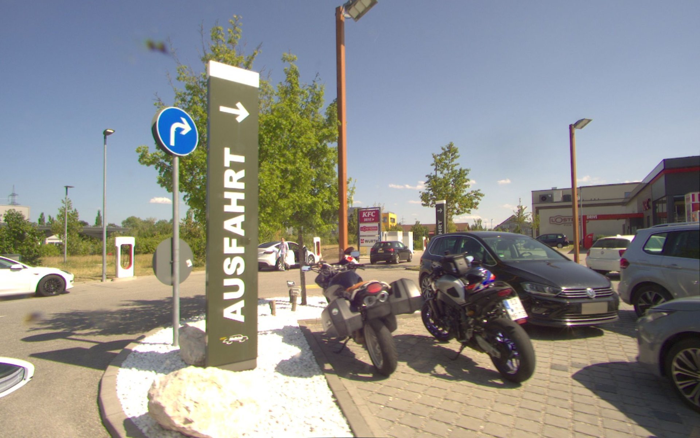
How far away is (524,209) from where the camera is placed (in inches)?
1573

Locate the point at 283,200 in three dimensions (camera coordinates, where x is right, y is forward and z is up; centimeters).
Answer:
(-123, 653, 43)

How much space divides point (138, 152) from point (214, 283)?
29.7 feet

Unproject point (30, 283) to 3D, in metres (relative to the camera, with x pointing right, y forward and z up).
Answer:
(-9.81, 10.98, -1.70)

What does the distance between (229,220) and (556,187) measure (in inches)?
2865

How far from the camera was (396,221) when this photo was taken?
6856 centimetres

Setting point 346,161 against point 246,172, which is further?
point 346,161

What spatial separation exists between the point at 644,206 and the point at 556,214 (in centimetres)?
2509

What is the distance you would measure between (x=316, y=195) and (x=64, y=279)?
9.85 metres

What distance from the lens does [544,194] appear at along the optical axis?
6451cm

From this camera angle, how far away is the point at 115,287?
42.8ft

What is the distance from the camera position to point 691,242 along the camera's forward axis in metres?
6.59

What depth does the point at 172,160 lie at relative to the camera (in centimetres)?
510

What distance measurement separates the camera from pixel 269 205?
18.2 ft

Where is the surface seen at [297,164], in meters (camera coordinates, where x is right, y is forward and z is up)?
(-0.88, 5.94, 0.98)

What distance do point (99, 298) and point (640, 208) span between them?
153 ft

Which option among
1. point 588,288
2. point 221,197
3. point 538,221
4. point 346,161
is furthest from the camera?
point 538,221

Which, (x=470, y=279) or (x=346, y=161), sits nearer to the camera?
(x=470, y=279)

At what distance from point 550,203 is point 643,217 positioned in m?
26.2

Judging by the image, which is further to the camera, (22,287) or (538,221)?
(538,221)

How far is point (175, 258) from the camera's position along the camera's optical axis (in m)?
20.3

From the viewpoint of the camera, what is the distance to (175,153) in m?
4.63

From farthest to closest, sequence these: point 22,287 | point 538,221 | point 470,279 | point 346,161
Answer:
1. point 538,221
2. point 22,287
3. point 346,161
4. point 470,279
